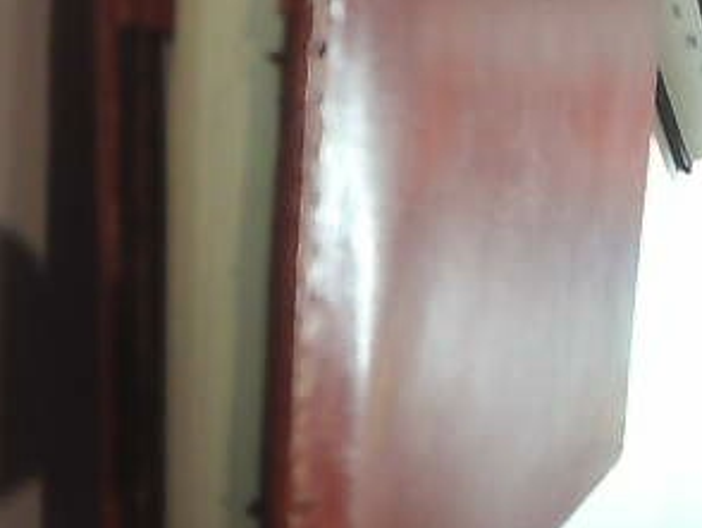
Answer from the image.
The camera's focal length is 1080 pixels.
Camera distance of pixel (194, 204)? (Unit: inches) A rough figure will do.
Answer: 3
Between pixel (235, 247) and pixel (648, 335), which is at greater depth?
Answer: pixel (648, 335)
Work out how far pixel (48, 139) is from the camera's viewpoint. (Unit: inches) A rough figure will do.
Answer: 4
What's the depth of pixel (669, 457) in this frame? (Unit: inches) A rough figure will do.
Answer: 18
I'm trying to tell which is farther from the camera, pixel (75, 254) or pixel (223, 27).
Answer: pixel (75, 254)
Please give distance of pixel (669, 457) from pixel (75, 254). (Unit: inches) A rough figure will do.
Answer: 15
